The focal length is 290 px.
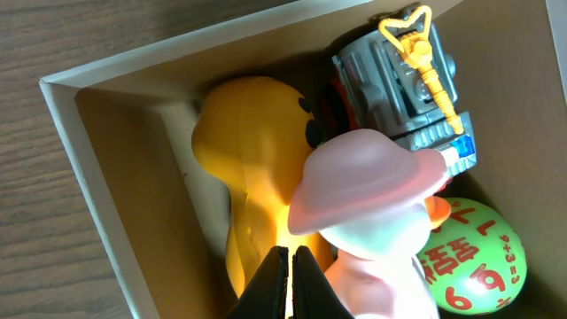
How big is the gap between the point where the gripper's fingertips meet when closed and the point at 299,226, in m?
0.016

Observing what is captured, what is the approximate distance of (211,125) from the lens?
134mm

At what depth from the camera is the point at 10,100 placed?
0.181 m

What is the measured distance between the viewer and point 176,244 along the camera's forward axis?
0.485 ft

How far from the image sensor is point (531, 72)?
12.3cm

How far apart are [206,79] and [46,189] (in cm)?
13.9

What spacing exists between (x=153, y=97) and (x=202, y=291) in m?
0.109

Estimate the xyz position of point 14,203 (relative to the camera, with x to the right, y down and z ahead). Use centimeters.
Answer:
(-17.7, 2.8, 18.6)

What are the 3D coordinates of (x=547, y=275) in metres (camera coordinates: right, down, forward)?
(0.138, 0.061, 0.151)

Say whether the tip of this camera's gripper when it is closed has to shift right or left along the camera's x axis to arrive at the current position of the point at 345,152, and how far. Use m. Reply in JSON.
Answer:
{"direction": "right", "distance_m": 0.024}

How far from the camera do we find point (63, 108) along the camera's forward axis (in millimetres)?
92

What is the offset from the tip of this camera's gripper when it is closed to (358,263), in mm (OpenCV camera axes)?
(28, 5, 13)

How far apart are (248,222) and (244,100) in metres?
0.055

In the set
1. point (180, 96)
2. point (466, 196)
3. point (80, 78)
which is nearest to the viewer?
point (80, 78)

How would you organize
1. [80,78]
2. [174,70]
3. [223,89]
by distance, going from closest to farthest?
1. [80,78]
2. [174,70]
3. [223,89]

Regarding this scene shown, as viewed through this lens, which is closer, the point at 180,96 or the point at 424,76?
the point at 424,76

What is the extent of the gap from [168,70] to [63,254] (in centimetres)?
16.4

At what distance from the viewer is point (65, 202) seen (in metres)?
0.189

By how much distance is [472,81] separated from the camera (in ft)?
0.515

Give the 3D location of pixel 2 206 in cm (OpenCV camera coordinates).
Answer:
(-18.4, 3.0, 18.5)

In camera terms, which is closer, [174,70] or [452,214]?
[174,70]

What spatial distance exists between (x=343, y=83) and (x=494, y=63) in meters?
0.074

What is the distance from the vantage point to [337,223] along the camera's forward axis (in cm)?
10.2

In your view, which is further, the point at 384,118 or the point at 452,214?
the point at 452,214

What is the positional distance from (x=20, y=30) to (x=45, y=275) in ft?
0.521

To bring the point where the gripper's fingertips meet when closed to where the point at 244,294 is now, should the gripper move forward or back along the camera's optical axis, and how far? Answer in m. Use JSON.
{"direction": "back", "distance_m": 0.030}

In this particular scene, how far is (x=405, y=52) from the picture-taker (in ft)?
0.396
